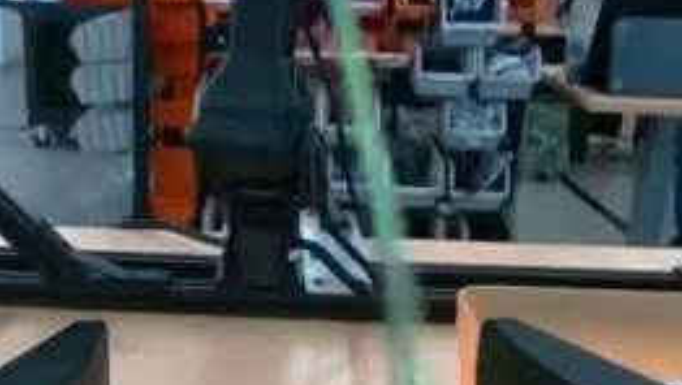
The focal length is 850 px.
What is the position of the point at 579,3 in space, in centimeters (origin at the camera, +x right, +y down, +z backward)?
(62.1, -50.3, -238.1)

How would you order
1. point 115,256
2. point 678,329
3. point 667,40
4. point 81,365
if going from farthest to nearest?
point 667,40, point 115,256, point 678,329, point 81,365

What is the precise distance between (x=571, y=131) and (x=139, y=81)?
229.5 centimetres

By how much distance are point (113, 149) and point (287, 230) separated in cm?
217.9

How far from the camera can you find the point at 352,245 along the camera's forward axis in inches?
25.12

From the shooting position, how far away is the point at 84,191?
10.075 feet

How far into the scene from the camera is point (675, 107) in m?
2.107

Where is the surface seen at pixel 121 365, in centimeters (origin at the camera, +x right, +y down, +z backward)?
(-14.0, 11.0, -51.9)

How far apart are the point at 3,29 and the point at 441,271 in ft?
14.934

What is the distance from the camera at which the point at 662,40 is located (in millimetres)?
2158

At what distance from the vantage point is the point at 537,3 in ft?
7.256

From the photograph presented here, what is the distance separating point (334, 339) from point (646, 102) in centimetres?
173.4

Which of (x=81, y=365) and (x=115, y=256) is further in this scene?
(x=115, y=256)

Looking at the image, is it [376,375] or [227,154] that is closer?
[376,375]

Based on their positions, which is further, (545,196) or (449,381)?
(545,196)

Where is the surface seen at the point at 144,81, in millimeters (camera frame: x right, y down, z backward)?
(-593, -331, -2472)

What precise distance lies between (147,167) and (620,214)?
198.0 cm

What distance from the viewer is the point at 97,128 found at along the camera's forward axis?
2653 millimetres

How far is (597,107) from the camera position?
2.142 m

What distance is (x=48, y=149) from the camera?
3.618 metres

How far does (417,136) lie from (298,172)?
5.578 feet

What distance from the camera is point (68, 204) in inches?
115.25

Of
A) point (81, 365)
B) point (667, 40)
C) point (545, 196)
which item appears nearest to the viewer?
point (81, 365)
